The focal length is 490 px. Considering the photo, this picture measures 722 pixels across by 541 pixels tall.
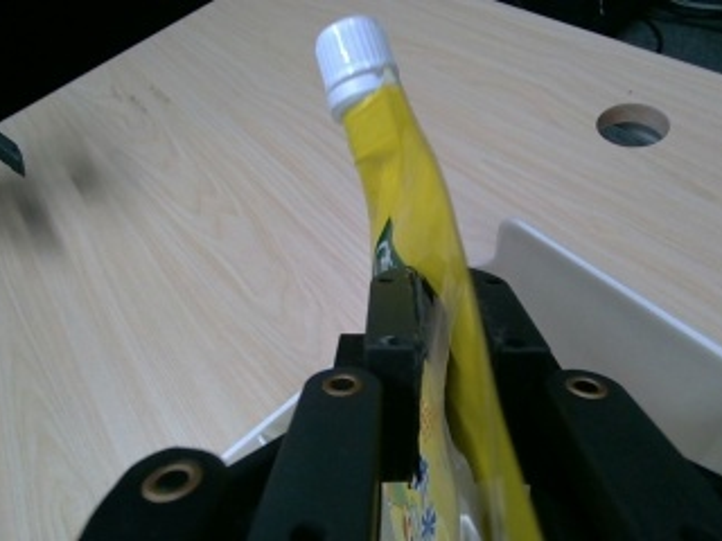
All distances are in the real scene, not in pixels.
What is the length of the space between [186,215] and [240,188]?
0.164ft

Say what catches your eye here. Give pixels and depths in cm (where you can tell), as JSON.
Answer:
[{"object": "cap", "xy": [355, 55], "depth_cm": 9.5}, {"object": "pouch", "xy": [416, 215]}]

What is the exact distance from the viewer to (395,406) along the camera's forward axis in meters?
0.076

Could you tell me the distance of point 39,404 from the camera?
0.338 metres

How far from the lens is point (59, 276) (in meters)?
0.410

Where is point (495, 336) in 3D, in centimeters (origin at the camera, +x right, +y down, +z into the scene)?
(2.1, 1.0, 7.5)

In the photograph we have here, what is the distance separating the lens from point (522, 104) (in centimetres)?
38.6

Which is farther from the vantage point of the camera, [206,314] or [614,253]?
[206,314]

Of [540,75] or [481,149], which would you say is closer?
[481,149]

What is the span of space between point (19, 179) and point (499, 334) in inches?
22.95

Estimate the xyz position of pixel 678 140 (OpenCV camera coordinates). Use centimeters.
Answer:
(21.9, -9.0, 32.6)

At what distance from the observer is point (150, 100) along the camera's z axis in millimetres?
540

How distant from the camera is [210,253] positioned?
1.246 feet

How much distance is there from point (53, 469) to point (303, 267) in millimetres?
197

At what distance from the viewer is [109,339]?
356 mm

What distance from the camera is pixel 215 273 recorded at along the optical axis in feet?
1.200

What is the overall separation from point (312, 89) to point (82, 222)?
24.1 centimetres

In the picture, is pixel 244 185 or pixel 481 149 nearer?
pixel 481 149
